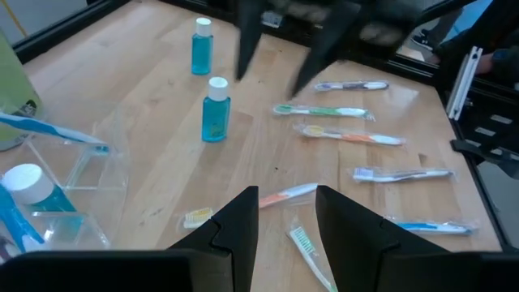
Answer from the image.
### After a pan to centre the blue white-capped tube seen at (31, 188) that goes twice as far as needed, on which side of centre does the blue white-capped tube seen at (31, 188) end up, right or left?
right

### A stop to keep the blue white-capped tube seen at (31, 188) from being dragged toward the gripper should go on which side of the blue white-capped tube seen at (31, 188), right or left, in the camera's view?
right

### First claim: the blue white-capped tube seen at (31, 188) is nearer the camera than the toothbrush seen at (280, 195). Second claim: the toothbrush seen at (280, 195) is nearer the camera than the blue white-capped tube seen at (31, 188). Which is true, the first claim or the second claim?
the first claim

